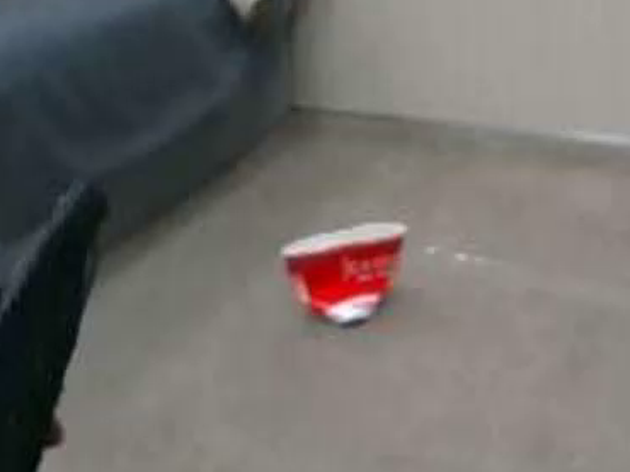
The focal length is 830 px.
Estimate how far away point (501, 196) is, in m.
1.305
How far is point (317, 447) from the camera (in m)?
0.853
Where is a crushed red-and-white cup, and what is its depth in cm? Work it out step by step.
Location: (344, 270)
Opposite edges: (295, 287), (397, 265)
Span in the image = sqrt((397 - 295)^2 + (287 - 265)^2) = 104 px
Physical span: about 12.9 cm
Distance from the camera = focal length * physical span / span in the image = 830 * 12.9 / 104 = 103.0 cm
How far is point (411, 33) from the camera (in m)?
1.547
